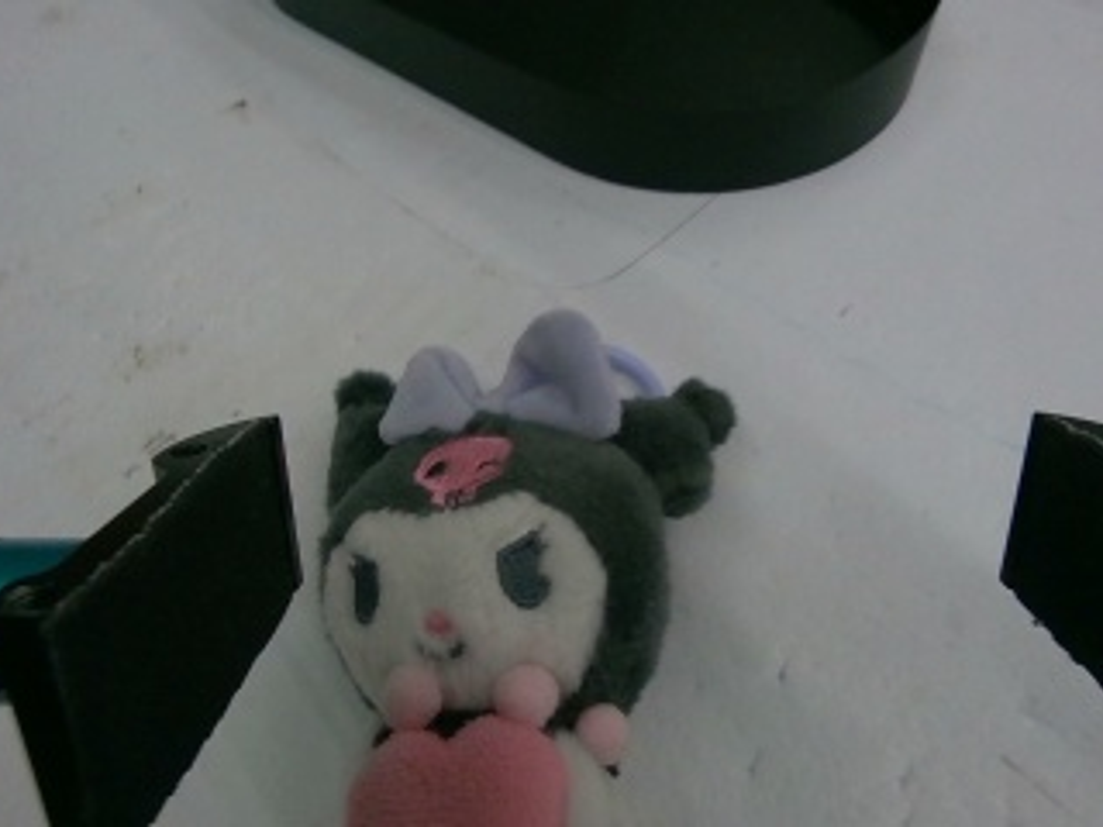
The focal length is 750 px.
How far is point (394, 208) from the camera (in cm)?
23.8
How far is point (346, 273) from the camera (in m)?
0.225
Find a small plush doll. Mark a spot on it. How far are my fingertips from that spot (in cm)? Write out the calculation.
Where the fingertips would meet: at (627, 456), depth: about 11.2 cm
Small plush doll: at (504, 487), depth: about 12.3 cm
Forward = object depth - fingertip depth = 12.3 - 11.2 = 1.1 cm
Right of the fingertips: about -1.9 cm
Down from the fingertips: about 0.6 cm
Distance = sqrt(forward^2 + right^2 + down^2) = sqrt(1.1^2 + (-1.9)^2 + 0.6^2) = 2.3 cm
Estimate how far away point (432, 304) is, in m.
0.215
